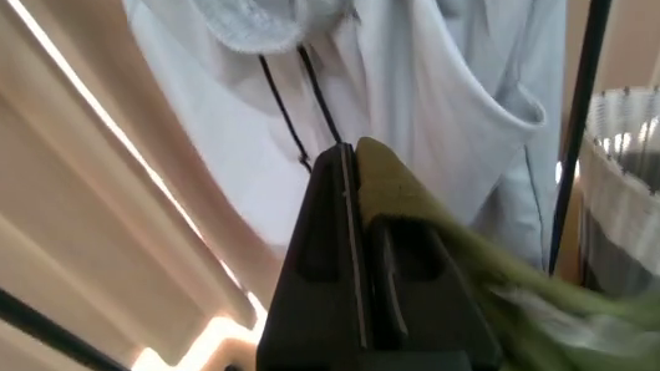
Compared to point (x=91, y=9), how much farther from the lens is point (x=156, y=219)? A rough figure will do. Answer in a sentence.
How much farther point (x=156, y=219) is than point (x=91, y=9) from the camera: 0.24 metres.
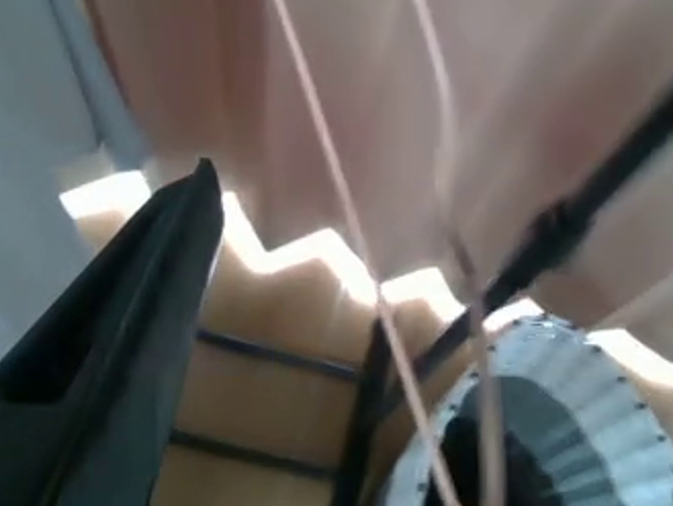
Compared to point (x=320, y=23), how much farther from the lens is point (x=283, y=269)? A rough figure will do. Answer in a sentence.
How much farther point (x=283, y=269) is than point (x=320, y=23) from the camera: 0.46 metres.
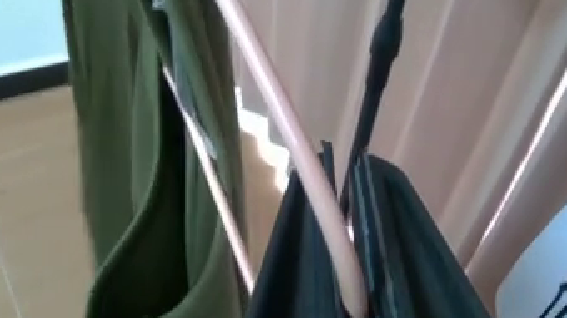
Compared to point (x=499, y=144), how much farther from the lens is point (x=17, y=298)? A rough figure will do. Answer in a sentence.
How much farther point (x=17, y=298) is than point (x=499, y=144) from the camera: 0.40 metres.
